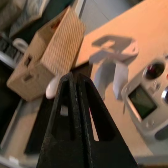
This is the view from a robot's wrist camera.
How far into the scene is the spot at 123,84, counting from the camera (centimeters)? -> ~61.0cm
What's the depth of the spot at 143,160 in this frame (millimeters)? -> ~443mm
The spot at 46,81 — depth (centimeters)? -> ~83.5cm
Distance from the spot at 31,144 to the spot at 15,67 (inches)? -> ~18.5in
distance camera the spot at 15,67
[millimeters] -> ~1045mm
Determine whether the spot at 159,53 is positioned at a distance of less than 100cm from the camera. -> Yes
